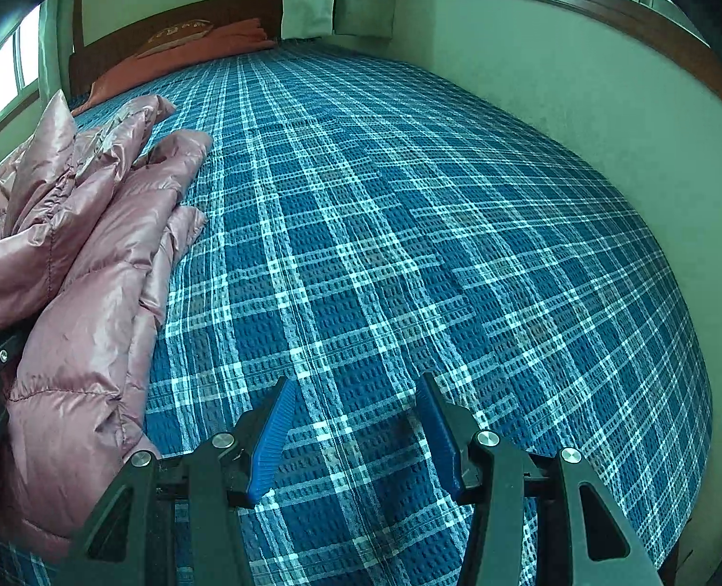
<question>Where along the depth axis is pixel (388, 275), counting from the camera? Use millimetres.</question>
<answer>150 millimetres</answer>
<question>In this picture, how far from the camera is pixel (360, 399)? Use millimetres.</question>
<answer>113 millimetres</answer>
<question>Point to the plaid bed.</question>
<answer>(400, 229)</answer>
